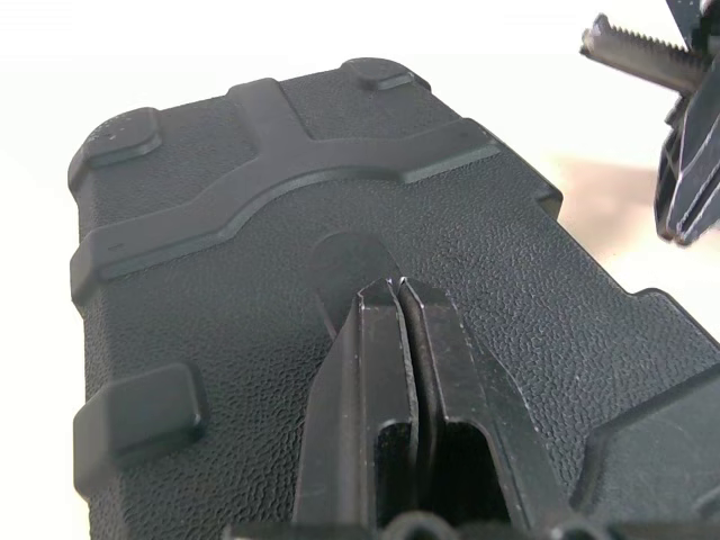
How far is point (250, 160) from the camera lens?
140mm

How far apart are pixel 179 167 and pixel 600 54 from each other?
0.156 meters

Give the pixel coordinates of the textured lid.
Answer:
[225,282]

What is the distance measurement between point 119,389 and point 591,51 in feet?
0.622

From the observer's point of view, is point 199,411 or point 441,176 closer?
point 199,411

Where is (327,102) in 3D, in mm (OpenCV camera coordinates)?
(-12, -62, 161)

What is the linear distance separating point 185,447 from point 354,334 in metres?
0.048

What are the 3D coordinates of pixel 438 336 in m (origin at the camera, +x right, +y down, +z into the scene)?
(0.012, 0.010, 0.069)

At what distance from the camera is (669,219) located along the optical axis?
127 millimetres

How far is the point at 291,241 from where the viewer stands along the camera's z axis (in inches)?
4.75

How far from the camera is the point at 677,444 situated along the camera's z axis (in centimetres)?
8.5

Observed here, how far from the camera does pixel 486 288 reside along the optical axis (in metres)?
0.110

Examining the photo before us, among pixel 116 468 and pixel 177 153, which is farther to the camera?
pixel 177 153

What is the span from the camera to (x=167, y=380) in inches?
3.73

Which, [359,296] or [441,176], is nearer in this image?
[359,296]

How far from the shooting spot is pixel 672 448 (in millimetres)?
85

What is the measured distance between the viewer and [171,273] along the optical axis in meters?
0.116

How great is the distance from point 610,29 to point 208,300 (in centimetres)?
16.7
